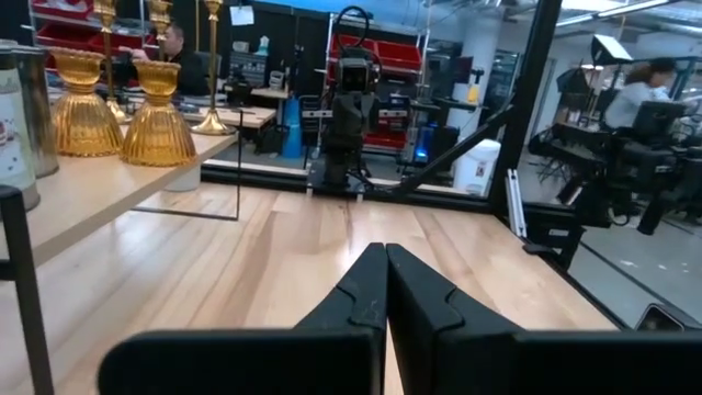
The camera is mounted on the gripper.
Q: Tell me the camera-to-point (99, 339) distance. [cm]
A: ~31.1 cm.
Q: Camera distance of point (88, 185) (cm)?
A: ~26.1 cm.
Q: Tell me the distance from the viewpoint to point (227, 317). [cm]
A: ~36.2 cm.
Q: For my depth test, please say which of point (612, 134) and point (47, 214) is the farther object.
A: Point (612, 134).
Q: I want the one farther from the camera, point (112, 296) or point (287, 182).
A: Point (287, 182).
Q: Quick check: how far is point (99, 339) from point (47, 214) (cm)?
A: ~15.9 cm.
